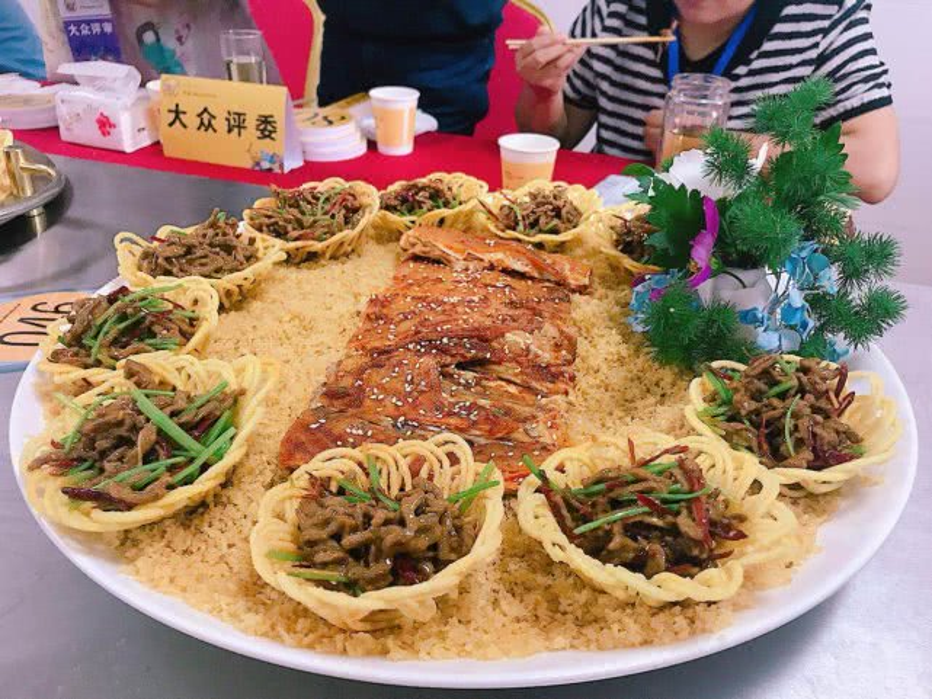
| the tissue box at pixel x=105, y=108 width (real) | 147mm |
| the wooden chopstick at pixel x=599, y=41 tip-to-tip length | 191mm |
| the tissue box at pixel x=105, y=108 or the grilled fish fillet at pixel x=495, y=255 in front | the grilled fish fillet |
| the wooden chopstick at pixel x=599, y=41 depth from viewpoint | 1282mm |
